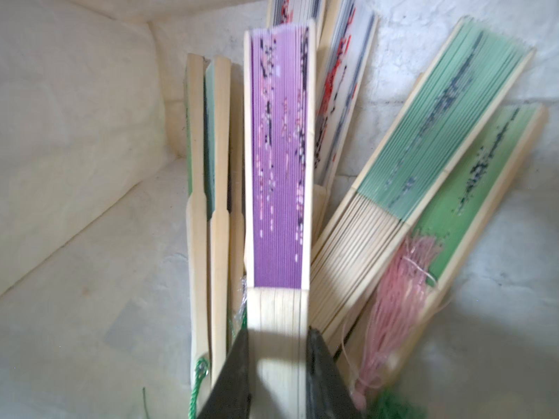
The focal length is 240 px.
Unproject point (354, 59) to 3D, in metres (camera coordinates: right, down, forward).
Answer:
(0.044, -0.082, 0.135)

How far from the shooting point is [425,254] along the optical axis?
11.1 cm

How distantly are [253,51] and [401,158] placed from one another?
8.2cm

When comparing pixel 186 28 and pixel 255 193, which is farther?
pixel 186 28

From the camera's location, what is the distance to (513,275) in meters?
0.11

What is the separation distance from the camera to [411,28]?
12.7 cm

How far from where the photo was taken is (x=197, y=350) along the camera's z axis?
12.9 cm

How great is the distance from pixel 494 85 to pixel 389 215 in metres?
0.07

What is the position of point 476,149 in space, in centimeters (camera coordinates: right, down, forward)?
(9.8, -2.8, 11.2)

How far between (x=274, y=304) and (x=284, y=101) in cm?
7.0

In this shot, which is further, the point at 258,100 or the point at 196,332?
the point at 196,332

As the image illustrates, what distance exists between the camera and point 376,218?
11.4cm

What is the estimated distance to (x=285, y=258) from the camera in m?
0.09

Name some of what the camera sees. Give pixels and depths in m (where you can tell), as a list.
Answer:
- pink tassel (396, 301)
- purple folding fan (278, 163): 0.083 m

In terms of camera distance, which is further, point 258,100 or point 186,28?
point 186,28

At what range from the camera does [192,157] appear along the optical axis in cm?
16.6

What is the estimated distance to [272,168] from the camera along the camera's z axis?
3.29 inches

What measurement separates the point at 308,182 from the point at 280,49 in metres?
0.04
